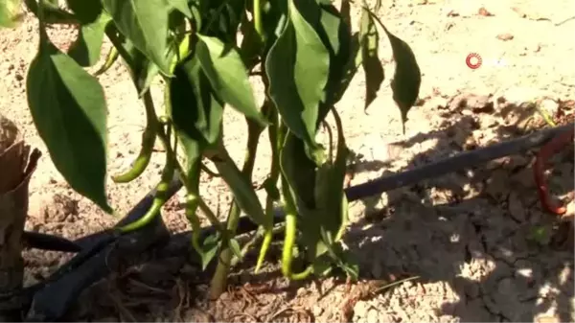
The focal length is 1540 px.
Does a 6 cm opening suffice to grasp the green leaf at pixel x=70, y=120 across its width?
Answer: Yes
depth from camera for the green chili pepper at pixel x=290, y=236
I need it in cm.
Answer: It's roughly 118.3 cm from the lens.
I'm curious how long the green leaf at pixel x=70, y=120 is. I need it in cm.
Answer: Maybe 11.2 cm.
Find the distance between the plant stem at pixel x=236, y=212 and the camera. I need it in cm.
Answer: Somewhere near 124.8 cm.
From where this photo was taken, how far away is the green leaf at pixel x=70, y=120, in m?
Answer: Maybe 0.937 m.
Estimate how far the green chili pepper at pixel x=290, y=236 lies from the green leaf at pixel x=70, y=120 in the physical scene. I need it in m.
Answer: Estimated: 0.292 m.
